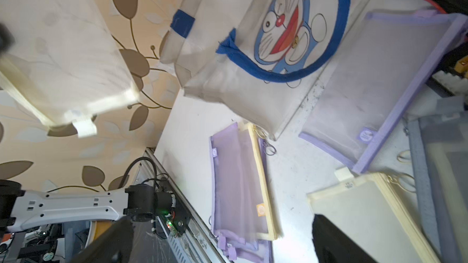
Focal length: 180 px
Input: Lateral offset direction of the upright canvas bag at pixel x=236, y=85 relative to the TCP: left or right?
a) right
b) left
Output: a
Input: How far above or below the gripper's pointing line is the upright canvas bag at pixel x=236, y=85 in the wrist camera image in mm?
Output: Up: 16 millimeters.
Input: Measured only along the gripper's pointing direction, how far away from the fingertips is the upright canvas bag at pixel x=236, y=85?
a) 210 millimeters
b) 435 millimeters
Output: a
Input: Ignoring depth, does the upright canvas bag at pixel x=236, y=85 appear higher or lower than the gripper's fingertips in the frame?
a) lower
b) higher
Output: b
